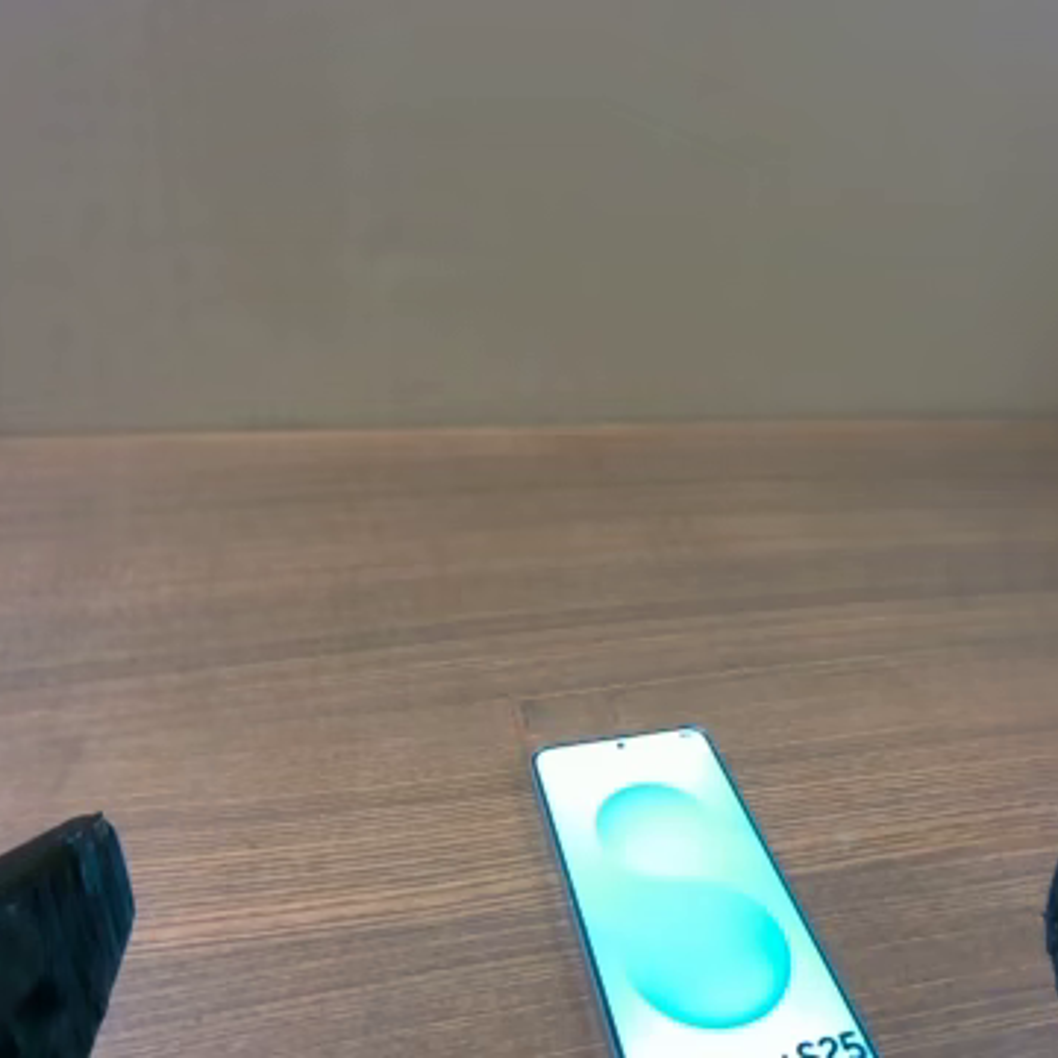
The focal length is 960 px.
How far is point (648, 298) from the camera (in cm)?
61.2
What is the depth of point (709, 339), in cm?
63.6
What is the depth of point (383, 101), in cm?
52.0
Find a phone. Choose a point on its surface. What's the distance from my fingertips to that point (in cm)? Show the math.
Where the fingertips would meet: pixel (594, 869), depth ≈ 9.5 cm
Phone: pixel (715, 983), depth ≈ 27.7 cm
Forward = object depth - fingertip depth = 27.7 - 9.5 = 18.2 cm
Right of the fingertips ≈ 3.3 cm
Down from the fingertips ≈ 9.8 cm
Distance = sqrt(forward^2 + right^2 + down^2) = sqrt(18.2^2 + 3.3^2 + 9.8^2) = 20.9 cm
